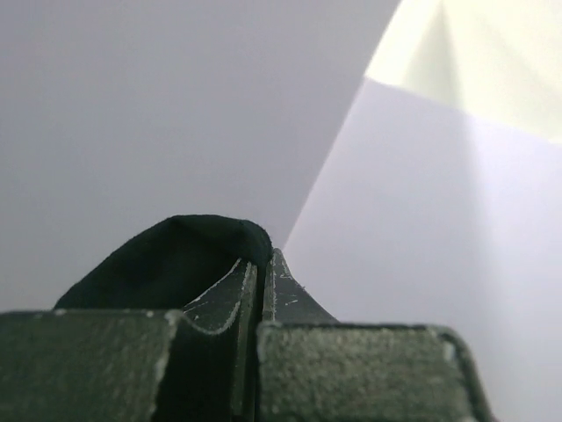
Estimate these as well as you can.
Give the depth of pixel [370, 23] relative to the camera. Use a full sentence.
Answer:
The camera depth at pixel [370, 23] is 799 millimeters.
What's the range from the camera to pixel [42, 18]? Use a full sentence.
Answer:
The camera sees pixel [42, 18] at a depth of 363 millimeters.
Say which is more distant from the camera: pixel [190, 135] or pixel [335, 83]. Use a full sentence.
Answer:
Of the pair pixel [190, 135] and pixel [335, 83], the one farther out is pixel [335, 83].
Pixel [347, 14] or pixel [165, 126], farther from camera? Use a full sentence.
Answer:
For pixel [347, 14] versus pixel [165, 126], the deeper object is pixel [347, 14].
How far does pixel [38, 185] lie from the point of view of this shot? Use a full sentence.
Answer:
From the viewpoint of this photo, pixel [38, 185] is 412 millimeters away.
